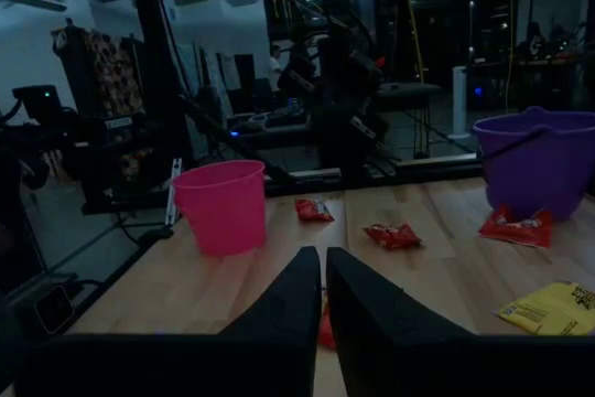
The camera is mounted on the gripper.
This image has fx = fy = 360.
You're trying to reach the yellow packet located at x=563, y=309. Move left or right? Reply in plain English. In this image, the yellow packet located at x=563, y=309 sits on the gripper's right.
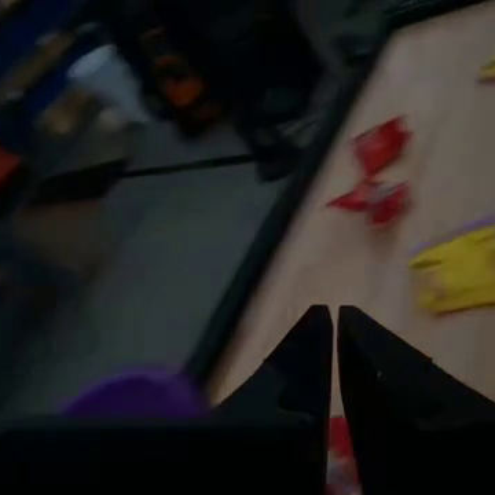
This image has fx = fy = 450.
You're trying to reach the red packet located at x=378, y=145. Move left or right? Reply in plain English. In this image, the red packet located at x=378, y=145 sits on the gripper's right.
